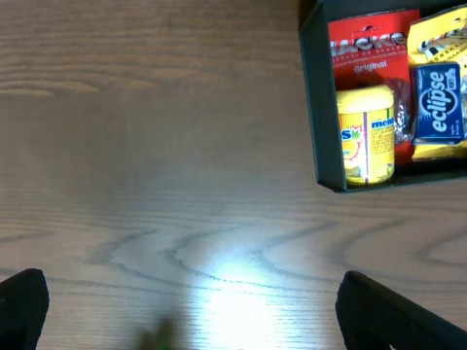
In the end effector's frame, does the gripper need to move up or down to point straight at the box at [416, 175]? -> down
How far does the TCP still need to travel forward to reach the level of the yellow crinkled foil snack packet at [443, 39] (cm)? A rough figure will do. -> 27 cm
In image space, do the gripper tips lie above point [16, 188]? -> no
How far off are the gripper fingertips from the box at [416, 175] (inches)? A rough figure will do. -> 13 in
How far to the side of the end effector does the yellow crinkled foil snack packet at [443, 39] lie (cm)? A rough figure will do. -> right 26 cm
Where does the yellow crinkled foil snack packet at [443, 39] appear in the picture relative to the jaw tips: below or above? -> above
